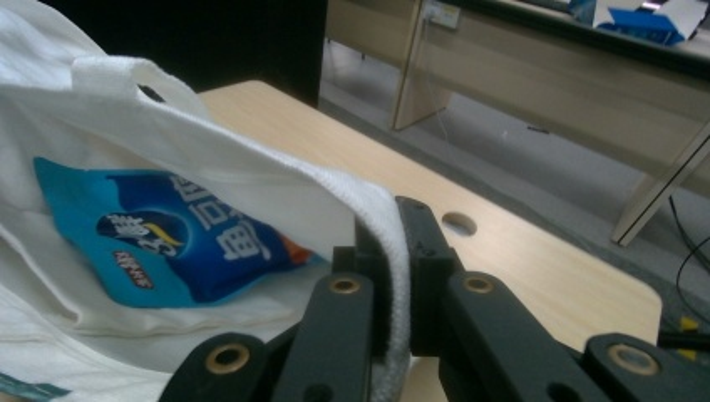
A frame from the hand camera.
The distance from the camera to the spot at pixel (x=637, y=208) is 146.8 centimeters.
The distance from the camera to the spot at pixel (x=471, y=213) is 52.7 centimeters.
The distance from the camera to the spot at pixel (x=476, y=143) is 208.4 centimeters.
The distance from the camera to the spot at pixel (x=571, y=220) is 165.0 centimeters.
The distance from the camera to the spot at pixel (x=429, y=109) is 221.9 centimeters.
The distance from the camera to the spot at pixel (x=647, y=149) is 133.9 centimeters.
